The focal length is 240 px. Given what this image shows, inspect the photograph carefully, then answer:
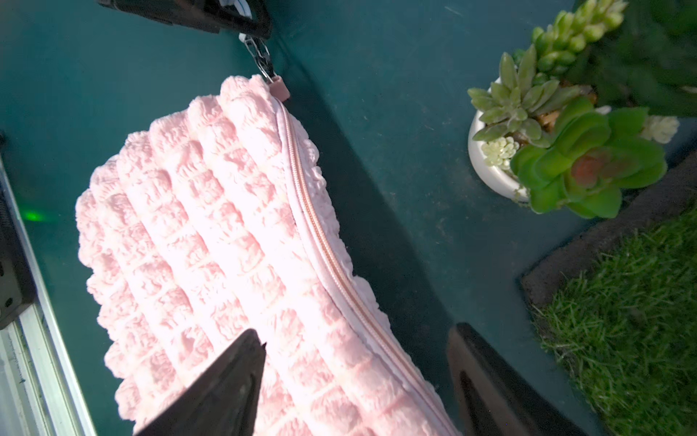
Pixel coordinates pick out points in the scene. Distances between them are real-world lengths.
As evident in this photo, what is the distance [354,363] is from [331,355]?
0.041 ft

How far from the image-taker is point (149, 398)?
14.4cm

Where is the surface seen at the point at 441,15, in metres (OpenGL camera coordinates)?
(0.075, 0.143, -0.195)

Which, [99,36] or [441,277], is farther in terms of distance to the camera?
[99,36]

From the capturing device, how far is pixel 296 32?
0.219 m

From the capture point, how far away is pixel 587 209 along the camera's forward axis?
0.118 m

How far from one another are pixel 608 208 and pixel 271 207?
0.555ft

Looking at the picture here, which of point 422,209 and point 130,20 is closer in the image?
point 422,209

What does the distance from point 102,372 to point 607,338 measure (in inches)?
15.72

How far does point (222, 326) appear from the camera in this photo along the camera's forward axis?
0.453 feet

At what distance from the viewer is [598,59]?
11.7 centimetres

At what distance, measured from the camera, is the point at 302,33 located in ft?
0.715

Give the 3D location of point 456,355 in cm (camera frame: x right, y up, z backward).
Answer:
(3.6, -4.5, -8.0)

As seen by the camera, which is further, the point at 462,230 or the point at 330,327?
the point at 462,230

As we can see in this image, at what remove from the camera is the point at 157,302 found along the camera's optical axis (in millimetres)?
143

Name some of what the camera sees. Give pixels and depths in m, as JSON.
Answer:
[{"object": "fluffy pink quilted bag", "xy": [196, 233], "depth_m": 0.148}]

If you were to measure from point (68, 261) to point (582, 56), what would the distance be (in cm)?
43.1

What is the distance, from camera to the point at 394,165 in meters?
0.192
